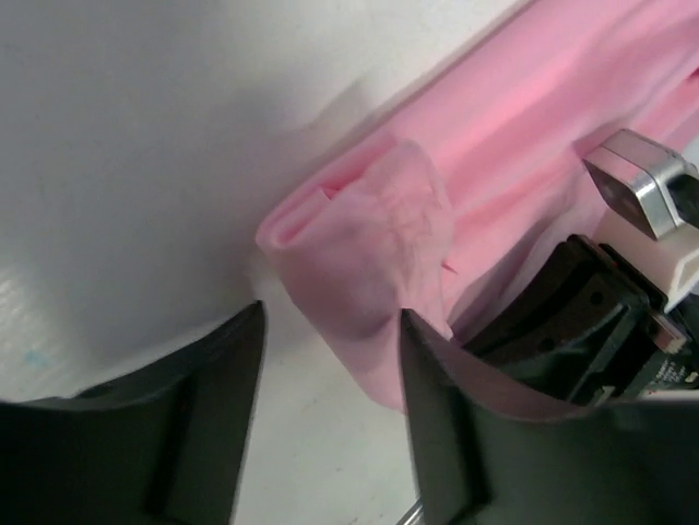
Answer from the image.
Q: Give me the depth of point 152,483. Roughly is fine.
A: About 7cm from the camera.
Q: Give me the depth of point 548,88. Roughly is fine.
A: About 18cm from the camera.
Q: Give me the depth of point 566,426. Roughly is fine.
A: About 4cm from the camera.
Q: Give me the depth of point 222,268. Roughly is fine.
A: About 14cm from the camera.
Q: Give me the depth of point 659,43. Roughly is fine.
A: About 20cm from the camera.
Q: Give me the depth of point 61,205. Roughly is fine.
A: About 10cm from the camera.
